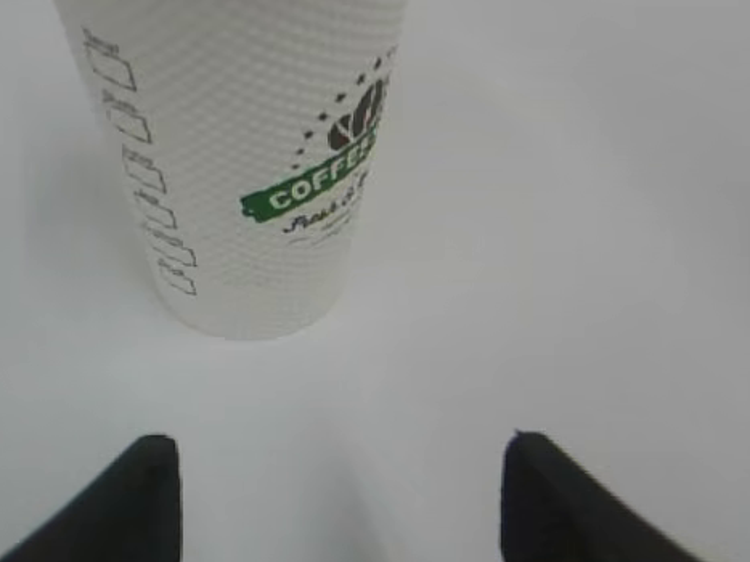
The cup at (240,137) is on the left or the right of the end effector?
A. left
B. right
A. left
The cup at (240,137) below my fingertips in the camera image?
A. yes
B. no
B. no
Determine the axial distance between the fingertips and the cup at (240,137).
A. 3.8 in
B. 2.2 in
B. 2.2 in
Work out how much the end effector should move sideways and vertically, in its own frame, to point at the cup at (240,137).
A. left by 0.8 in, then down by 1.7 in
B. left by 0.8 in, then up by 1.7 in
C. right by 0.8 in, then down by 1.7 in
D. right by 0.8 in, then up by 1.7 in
B. left by 0.8 in, then up by 1.7 in
